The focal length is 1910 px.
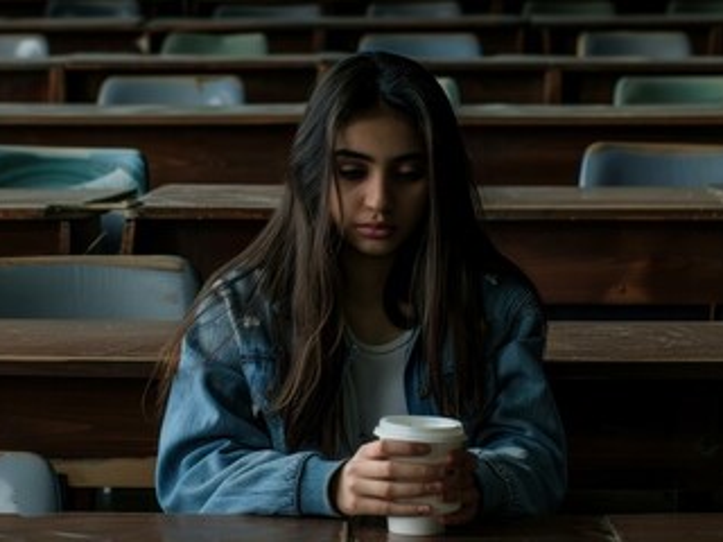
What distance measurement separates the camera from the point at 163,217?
142 inches

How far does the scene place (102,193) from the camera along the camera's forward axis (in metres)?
3.81

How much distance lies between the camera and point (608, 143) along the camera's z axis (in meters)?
4.47

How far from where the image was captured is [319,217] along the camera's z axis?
1.98 metres

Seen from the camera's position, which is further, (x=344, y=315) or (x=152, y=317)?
(x=152, y=317)

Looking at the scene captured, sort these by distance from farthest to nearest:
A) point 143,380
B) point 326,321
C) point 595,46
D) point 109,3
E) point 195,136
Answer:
1. point 109,3
2. point 595,46
3. point 195,136
4. point 143,380
5. point 326,321

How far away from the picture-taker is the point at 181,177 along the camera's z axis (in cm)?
498

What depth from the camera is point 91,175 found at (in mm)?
4289

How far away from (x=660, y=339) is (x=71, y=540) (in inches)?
42.9

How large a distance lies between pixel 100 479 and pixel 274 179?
96.4 inches

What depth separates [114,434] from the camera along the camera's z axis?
8.29ft

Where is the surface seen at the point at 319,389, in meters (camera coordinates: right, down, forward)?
(-0.04, 0.12, 1.98)

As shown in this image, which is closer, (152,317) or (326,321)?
(326,321)

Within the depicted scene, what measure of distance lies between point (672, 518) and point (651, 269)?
80.1 inches

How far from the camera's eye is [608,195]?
3.83 metres

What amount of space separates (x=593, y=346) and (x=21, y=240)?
1554mm

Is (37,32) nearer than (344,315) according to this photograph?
No

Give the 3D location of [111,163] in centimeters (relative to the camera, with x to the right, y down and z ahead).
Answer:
(-56, -24, 429)

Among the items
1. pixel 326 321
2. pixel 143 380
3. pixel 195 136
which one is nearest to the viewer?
pixel 326 321

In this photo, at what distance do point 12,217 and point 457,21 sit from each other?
16.0 feet

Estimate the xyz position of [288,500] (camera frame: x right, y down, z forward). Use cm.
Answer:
(-7, 21, 177)

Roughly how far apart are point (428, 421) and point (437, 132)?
1.52 feet

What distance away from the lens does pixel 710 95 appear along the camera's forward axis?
19.2ft
